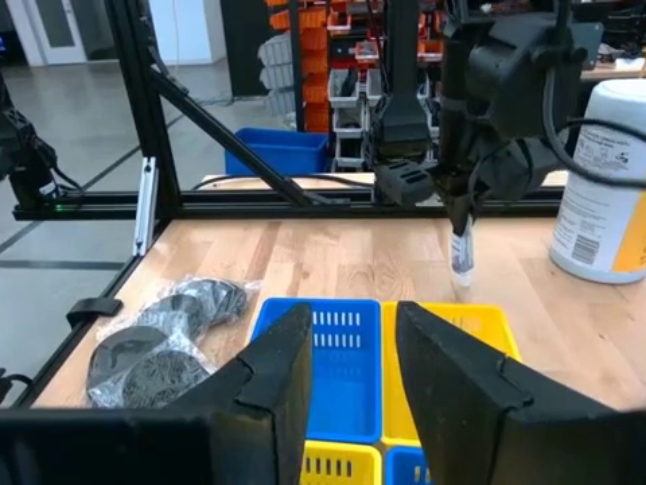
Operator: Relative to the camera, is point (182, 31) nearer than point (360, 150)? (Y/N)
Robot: N
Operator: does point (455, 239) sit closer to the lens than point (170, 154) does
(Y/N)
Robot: Y
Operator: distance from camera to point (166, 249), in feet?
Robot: 2.1
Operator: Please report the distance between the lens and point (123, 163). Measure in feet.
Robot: 10.7
